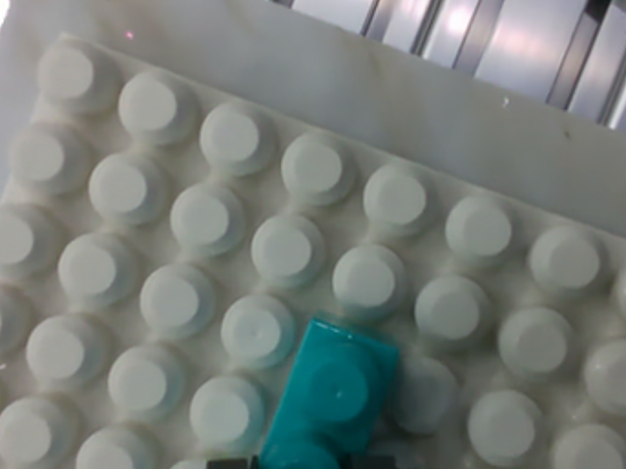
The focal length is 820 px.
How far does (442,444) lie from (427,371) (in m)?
0.03

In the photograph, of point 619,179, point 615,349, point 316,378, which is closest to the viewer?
point 316,378

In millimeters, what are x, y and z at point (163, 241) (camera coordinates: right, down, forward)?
(-56, 3, 309)

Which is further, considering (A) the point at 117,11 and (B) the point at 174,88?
(A) the point at 117,11

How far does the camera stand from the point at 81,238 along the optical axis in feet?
0.99

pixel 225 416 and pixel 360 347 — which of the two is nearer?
pixel 360 347

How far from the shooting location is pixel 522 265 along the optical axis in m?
0.30

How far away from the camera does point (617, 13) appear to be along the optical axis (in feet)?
1.12

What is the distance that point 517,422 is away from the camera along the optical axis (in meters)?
0.29

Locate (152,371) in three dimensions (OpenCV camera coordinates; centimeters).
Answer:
(-5.8, 5.0, 29.9)

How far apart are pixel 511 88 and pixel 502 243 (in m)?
0.08

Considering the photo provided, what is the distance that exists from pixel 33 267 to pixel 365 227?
0.12 metres

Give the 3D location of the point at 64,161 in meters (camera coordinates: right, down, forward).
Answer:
(-0.091, -0.027, 0.302)

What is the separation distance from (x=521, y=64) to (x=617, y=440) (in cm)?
15.3

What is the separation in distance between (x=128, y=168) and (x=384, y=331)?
4.37 inches

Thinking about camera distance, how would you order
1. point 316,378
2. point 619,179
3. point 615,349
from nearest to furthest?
1. point 316,378
2. point 615,349
3. point 619,179

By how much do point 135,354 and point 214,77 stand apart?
11.8 cm

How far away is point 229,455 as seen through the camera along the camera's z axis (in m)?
0.30

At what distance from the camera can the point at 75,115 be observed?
309 mm

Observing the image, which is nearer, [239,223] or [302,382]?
[302,382]

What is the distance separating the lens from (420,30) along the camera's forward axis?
343 mm

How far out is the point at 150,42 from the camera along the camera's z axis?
34.0 centimetres

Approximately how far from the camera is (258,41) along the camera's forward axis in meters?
0.34
